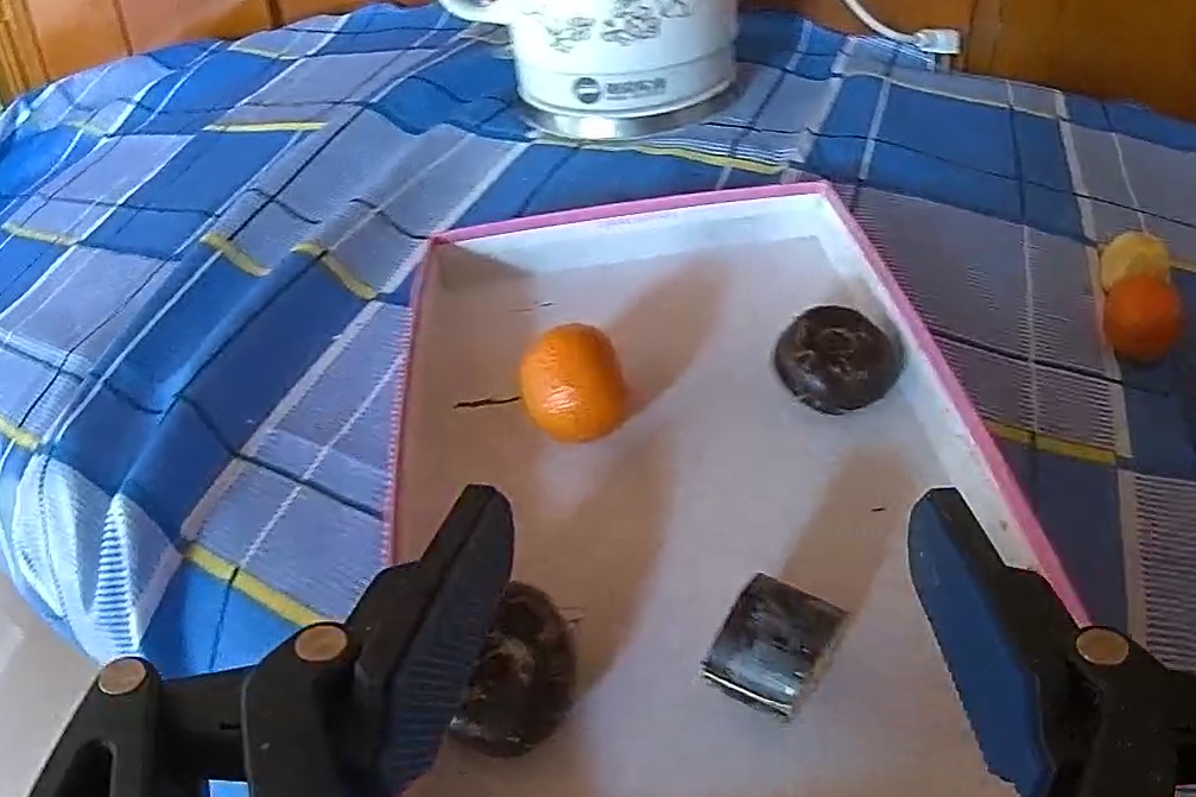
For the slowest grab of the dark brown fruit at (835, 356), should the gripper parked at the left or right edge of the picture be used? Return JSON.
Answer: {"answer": "left"}
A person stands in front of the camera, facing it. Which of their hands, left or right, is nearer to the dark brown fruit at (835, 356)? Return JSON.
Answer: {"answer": "left"}
